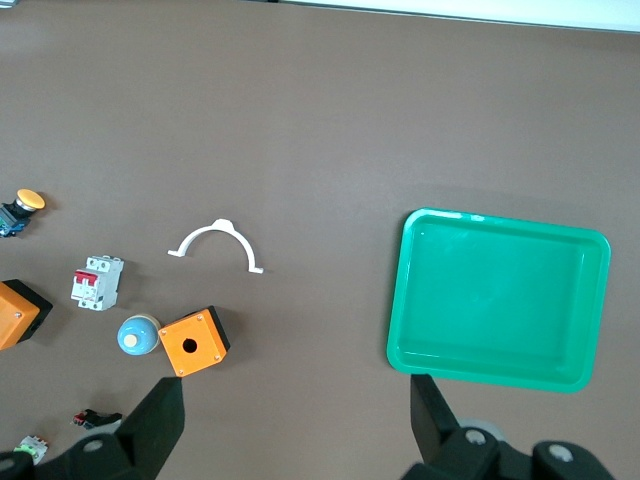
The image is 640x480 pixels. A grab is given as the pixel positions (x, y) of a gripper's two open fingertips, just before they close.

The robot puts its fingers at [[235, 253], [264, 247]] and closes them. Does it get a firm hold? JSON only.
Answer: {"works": true}

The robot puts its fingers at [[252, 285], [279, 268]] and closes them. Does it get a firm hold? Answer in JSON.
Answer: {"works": false, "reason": "misses"}

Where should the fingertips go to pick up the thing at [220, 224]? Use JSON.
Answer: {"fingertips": [[222, 237], [227, 214]]}

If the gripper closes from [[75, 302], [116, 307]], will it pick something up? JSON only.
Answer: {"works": true}

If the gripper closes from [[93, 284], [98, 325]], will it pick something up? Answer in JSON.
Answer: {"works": false, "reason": "finger_hits_object"}

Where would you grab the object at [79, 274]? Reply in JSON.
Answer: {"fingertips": [[72, 271], [121, 295]]}

